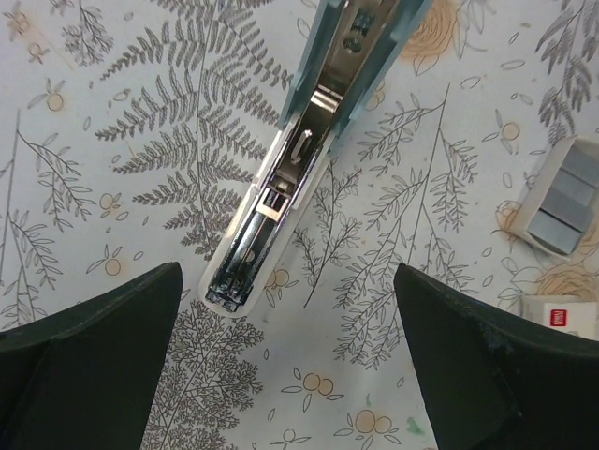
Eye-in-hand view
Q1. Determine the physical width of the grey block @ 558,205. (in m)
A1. 0.013 m.

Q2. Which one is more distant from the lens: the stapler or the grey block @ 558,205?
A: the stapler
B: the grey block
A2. B

